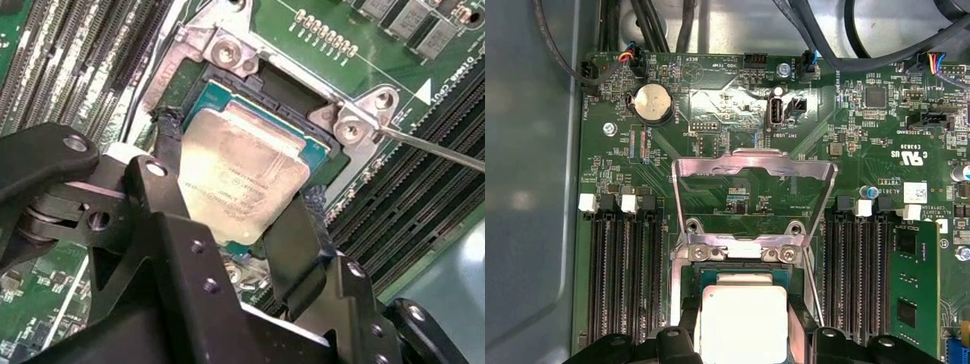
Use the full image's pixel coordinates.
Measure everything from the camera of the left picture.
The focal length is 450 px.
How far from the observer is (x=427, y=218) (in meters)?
0.170

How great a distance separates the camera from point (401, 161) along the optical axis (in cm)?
15.6

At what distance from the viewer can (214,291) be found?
0.249ft

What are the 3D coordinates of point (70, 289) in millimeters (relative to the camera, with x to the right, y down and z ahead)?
(-72, 45, 181)

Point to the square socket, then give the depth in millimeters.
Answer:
[222,46], 131 millimeters

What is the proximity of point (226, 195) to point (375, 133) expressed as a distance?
0.171 feet

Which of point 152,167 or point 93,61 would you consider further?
point 93,61

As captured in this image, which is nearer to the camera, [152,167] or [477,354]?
[152,167]

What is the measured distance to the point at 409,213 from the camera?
0.169 m

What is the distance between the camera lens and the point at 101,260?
109 mm

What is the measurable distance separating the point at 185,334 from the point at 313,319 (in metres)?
0.049

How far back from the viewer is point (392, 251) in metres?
0.177

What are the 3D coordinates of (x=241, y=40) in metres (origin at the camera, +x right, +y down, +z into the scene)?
(0.000, -0.041, 0.133)

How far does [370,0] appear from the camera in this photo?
0.129 m

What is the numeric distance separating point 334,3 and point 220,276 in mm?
91

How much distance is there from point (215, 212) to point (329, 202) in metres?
0.042

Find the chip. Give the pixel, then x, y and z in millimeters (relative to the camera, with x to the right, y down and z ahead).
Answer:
(235, 167), at (-3, -5, 144)

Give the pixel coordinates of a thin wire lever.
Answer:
(470,162)

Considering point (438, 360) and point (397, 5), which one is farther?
point (397, 5)

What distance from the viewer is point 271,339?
0.270ft
